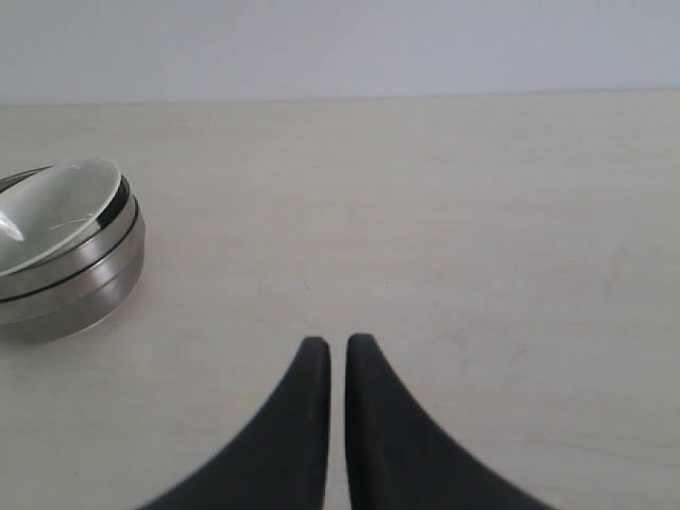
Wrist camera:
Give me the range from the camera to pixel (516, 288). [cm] Maybe 37.3 centimetres.
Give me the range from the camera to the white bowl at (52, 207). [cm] Maybe 40.9 centimetres.
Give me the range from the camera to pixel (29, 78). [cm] Maybe 72.7 centimetres.
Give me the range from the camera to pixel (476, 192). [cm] Maybe 47.5 centimetres.
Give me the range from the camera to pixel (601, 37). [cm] Maybe 58.7 centimetres.
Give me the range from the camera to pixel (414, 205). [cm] Maybe 46.7 centimetres.
